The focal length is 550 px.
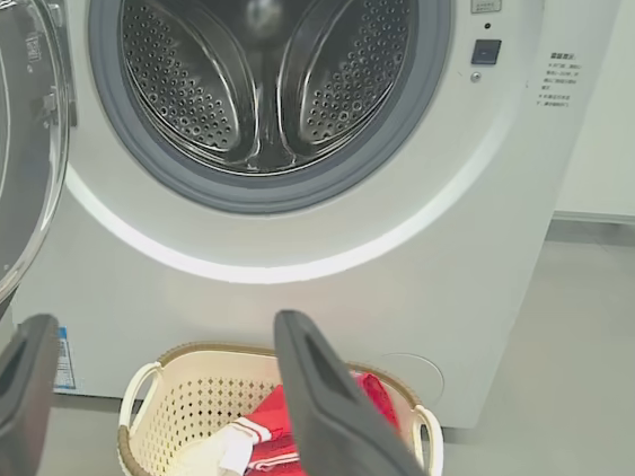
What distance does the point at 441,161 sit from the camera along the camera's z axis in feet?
1.92

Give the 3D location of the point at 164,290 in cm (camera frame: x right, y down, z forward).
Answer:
(-17.3, 6.0, 61.8)

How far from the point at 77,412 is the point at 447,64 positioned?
1.829ft

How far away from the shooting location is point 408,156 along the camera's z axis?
588mm

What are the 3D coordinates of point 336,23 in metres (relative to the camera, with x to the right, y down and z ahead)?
(0.023, -0.307, 0.840)

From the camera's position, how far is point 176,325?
64.3 centimetres

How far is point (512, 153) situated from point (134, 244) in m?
0.39

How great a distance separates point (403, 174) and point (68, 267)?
0.37 m

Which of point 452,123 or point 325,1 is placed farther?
point 325,1

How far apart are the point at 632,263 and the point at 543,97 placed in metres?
0.90

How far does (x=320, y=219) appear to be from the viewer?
60.9 cm

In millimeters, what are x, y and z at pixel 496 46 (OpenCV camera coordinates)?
(150, -166, 546)

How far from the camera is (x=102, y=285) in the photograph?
0.60 m

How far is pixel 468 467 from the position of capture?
2.515 ft

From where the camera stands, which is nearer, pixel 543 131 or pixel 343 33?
pixel 543 131

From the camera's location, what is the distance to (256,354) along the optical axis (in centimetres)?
64.4

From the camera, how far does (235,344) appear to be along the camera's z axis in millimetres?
641

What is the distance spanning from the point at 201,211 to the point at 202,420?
0.26 metres

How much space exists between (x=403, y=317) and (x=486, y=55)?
0.29m

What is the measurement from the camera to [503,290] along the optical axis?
65.1 centimetres

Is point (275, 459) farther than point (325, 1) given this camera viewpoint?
No
